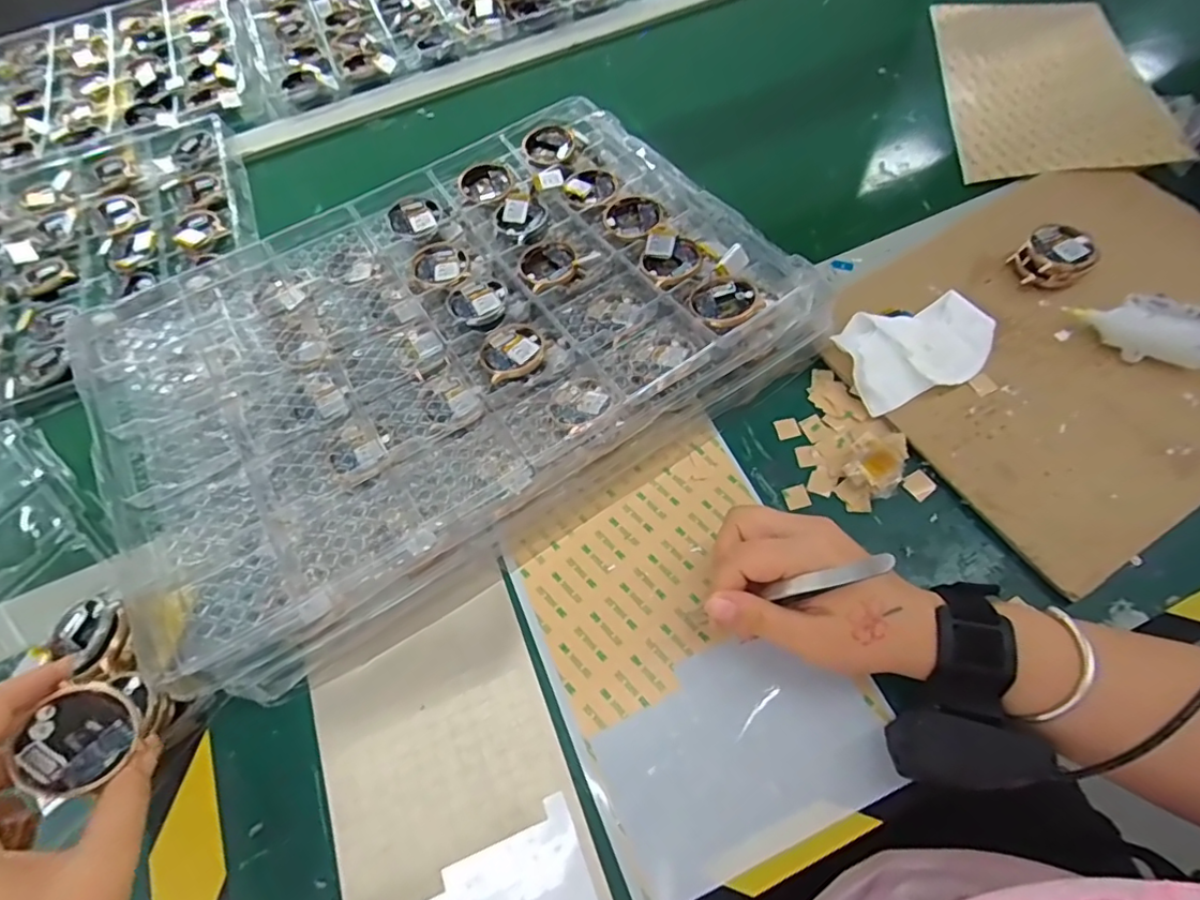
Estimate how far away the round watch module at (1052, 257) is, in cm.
44.6
